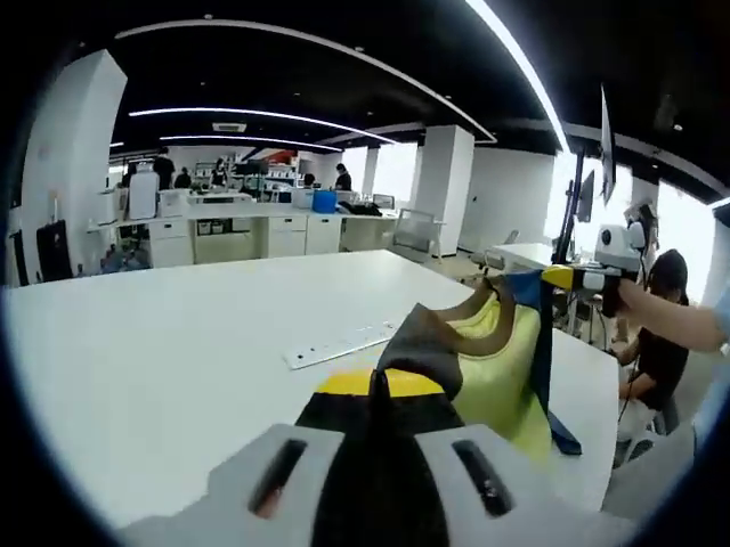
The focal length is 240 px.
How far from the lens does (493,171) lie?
14.769 feet

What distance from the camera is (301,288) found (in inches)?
26.86

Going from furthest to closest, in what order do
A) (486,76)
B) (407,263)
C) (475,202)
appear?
1. (475,202)
2. (486,76)
3. (407,263)

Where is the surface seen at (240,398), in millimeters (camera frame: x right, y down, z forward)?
(-204, 195, 279)

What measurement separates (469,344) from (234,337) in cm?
43.6

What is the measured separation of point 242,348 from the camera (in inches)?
15.30

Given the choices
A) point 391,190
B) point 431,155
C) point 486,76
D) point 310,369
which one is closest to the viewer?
point 310,369

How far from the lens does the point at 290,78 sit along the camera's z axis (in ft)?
8.46

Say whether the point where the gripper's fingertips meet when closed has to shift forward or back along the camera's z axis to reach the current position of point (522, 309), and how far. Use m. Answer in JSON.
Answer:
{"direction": "forward", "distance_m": 0.098}

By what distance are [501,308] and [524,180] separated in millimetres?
5152

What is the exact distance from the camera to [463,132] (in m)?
3.95

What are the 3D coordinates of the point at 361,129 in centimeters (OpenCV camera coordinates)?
(-37.7, -334.0, 510.2)

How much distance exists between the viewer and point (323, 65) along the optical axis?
2.30 meters

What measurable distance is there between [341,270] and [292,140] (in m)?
6.13

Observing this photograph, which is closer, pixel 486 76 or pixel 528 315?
pixel 528 315

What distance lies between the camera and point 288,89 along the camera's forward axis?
2.96m

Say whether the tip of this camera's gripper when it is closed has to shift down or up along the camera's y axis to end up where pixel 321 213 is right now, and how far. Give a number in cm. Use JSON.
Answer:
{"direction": "up", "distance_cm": 63.6}

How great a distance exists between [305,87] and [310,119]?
1.38 meters

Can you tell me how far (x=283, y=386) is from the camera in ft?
1.08

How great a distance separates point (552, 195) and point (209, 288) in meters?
5.25

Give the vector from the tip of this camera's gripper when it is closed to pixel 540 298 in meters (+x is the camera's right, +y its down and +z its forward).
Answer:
(0.210, -0.013, 0.129)

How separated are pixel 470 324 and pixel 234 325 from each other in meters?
0.47

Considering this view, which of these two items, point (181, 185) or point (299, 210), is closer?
point (299, 210)

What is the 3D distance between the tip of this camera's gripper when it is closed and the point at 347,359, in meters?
0.33

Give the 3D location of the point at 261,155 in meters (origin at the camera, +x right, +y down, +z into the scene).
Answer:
(-3.116, -3.056, 5.483)

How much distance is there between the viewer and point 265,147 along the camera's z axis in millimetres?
5493

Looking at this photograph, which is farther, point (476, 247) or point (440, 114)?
point (476, 247)
